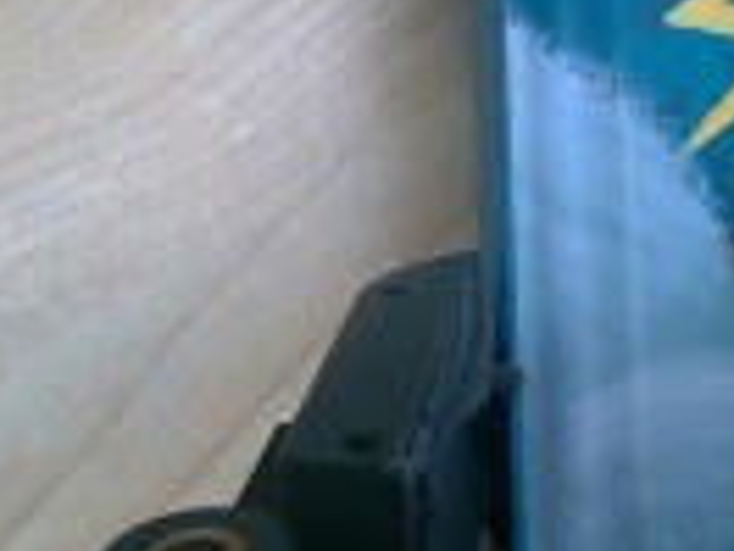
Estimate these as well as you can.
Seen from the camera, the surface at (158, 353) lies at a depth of 121 mm.
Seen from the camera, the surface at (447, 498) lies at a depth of 78 mm.
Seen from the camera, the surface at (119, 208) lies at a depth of 124 mm.
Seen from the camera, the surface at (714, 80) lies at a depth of 98 mm.
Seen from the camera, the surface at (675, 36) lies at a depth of 99 mm.
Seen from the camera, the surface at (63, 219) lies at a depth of 123 mm.
